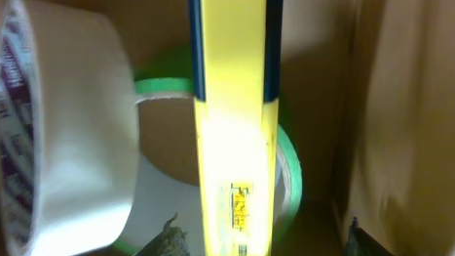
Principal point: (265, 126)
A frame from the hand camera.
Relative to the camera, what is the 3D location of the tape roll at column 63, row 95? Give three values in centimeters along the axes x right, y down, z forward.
(-5.2, -0.8, 8.1)
